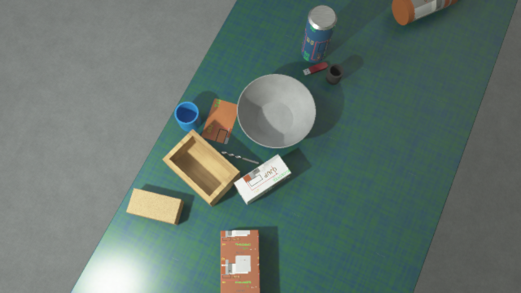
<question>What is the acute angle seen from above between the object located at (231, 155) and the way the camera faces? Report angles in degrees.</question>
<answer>75</answer>
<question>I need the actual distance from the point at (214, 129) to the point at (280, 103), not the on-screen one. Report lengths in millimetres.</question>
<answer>142</answer>
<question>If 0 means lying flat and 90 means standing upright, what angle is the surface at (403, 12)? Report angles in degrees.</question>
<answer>89</answer>
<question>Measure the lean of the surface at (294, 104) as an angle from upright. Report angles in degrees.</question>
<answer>43</answer>
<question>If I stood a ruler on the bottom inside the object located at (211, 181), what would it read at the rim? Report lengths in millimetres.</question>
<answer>42</answer>
